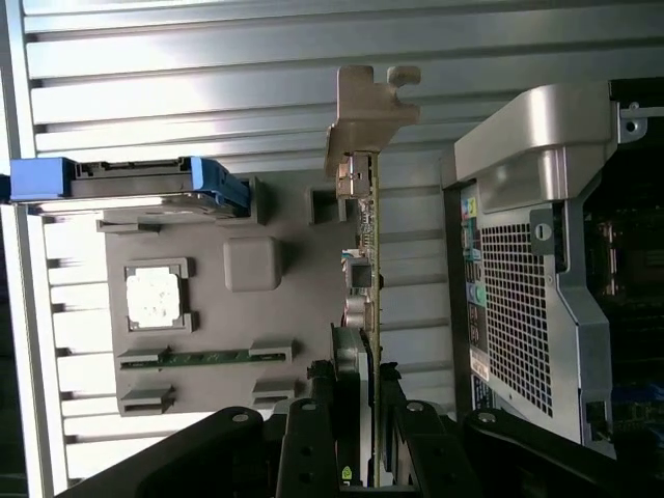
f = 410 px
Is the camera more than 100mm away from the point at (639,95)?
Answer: yep
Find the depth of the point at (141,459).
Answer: about 83mm
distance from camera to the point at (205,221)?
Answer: about 349mm
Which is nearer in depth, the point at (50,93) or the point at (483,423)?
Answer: the point at (483,423)
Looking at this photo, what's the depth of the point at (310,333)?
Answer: about 364mm
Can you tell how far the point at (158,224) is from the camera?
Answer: about 351mm
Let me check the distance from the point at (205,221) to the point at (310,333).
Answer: about 133mm
